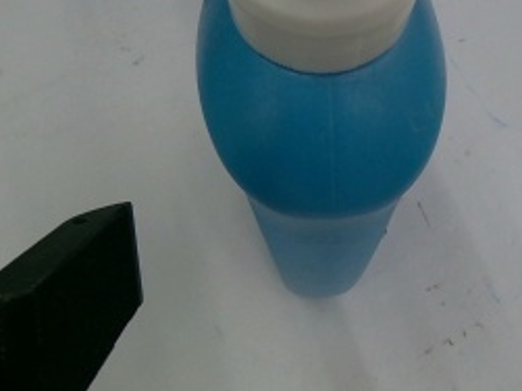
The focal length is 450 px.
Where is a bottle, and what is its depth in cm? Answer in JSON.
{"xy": [321, 55], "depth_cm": 7.1}
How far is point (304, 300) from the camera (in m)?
0.234
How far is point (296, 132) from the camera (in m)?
0.081
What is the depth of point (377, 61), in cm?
7.7
